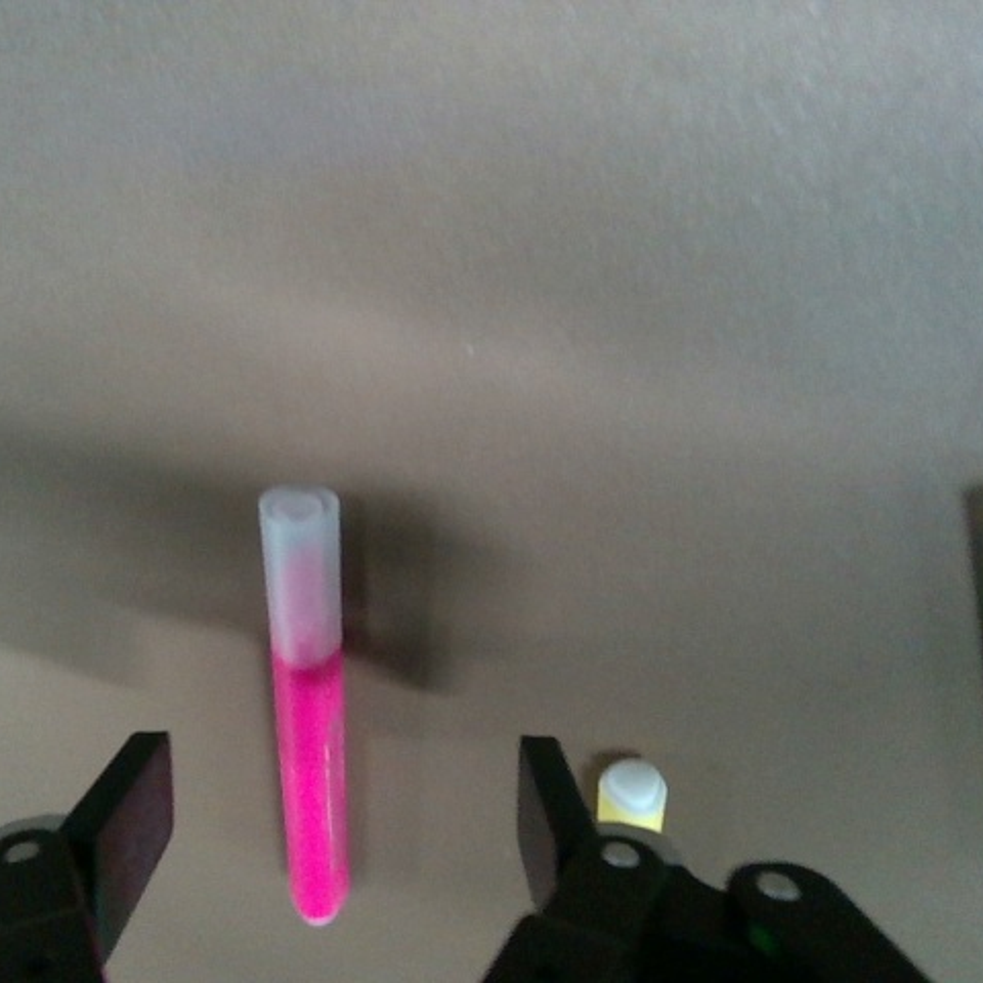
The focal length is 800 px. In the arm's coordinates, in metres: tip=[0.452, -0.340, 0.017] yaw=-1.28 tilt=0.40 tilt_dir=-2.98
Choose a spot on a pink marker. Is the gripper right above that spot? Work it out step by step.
Pink marker: at (308, 709)
Going straight down, the gripper lands at: (353, 719)
Gap right in the picture: about -0.009 m
Gap up in the picture: about 0.010 m
Picture right, in the arm's axes = (cos(yaw), sin(yaw)) = (cos(-1.28), sin(-1.28)) = (0.287, -0.958)
Picture up, in the arm's axes = (-sin(yaw), cos(yaw)) = (0.958, 0.287)
Move = gap right * picture right + gap up * picture up = -0.009 * (0.287, -0.958) + 0.010 * (0.958, 0.287) = (0.007, 0.011) m
New position = tip + move = (0.452, -0.340) + (0.007, 0.011) = (0.459, -0.329) m
Distance to move = sqrt(0.007^2 + 0.011^2) = 0.013 m
Lined up (within 0.02 m)? 0.013 < 0.02, so yes
